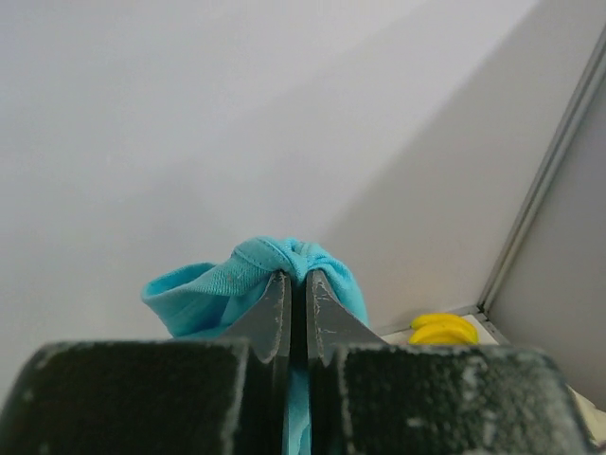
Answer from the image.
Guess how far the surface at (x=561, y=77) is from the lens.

About 67.6 centimeters.

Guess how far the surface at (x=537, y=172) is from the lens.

About 79.9 centimeters.

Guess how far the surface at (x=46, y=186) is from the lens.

About 48.4 centimeters.

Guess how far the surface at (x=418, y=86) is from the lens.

About 59.0 centimeters.

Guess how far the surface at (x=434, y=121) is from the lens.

About 63.7 centimeters.

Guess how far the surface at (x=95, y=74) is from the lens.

About 43.6 centimeters.

